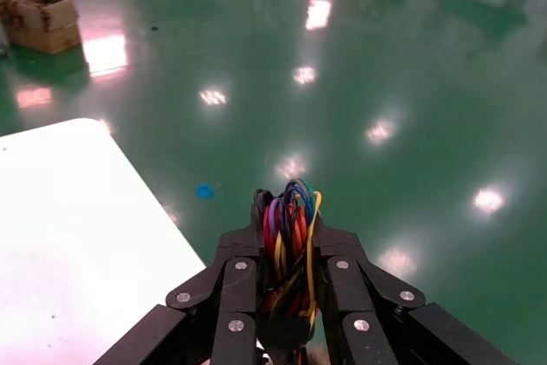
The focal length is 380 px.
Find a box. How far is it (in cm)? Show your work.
Pixel: (51, 41)
Edge pixels: (10, 40), (80, 38)
Apparent size = √((80 − 10)² + (40 − 38)²) = 70 px
Real size ≈ 40.6 cm
Distance = focal length × real size ÷ apparent size = 380 × 40.6 ÷ 70 = 220.4 cm
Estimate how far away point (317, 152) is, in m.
1.894
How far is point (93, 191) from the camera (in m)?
0.683
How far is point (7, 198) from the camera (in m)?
0.648
